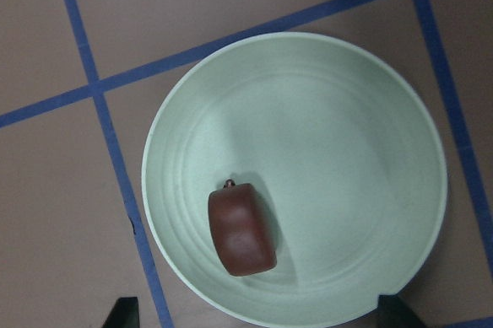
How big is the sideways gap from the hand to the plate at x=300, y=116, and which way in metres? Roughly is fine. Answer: right 0.04 m
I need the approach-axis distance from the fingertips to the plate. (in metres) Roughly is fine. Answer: 0.13 m
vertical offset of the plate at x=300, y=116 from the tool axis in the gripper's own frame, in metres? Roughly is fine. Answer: up 0.08 m
